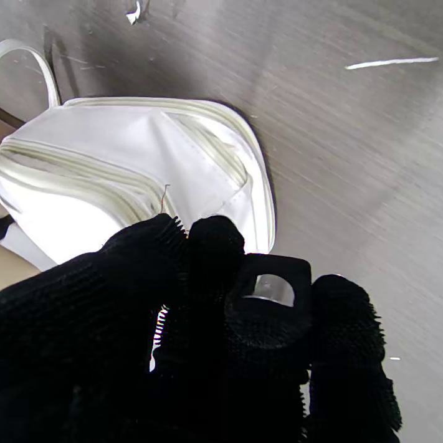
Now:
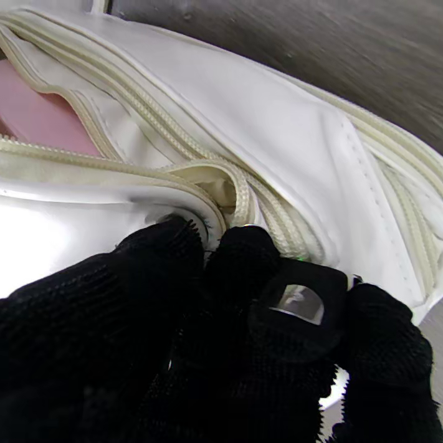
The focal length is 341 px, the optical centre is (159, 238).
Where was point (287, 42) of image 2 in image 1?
[147, 44]
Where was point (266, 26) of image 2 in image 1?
[135, 34]
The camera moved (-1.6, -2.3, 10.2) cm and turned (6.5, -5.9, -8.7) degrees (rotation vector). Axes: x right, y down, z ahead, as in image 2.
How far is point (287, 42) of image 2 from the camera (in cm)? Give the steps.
Match in image 1: (147, 44)
Lens distortion: small
Corrected for the turn = (147, 44) rotated by (-6.5, 5.9, 8.7) degrees = (207, 94)
Disparity in x = 207 − 287 = -80 px
Pixels from centre = 207 − 159 = 48 px
Depth = (focal length × move right − pixels from centre × move ahead) ÷ disparity = (341 × (-1.6) − 48 × 10.2) ÷ (-80) = (-545.6 − 489.6) ÷ (-80) = -1035.2 ÷ (-80) = 12.9 cm
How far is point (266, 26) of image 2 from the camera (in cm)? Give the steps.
Match in image 1: (135, 34)
Lens distortion: small
Corrected for the turn = (135, 34) rotated by (-6.5, 5.9, 8.7) degrees = (197, 84)
Disparity in x = 197 − 266 = -69 px
Pixels from centre = 197 − 159 = 38 px
Depth = (focal length × move right − pixels from centre × move ahead) ÷ disparity = (341 × (-1.6) − 38 × 10.2) ÷ (-69) = (-545.6 − 387.6) ÷ (-69) = -933.2 ÷ (-69) = 13.5 cm
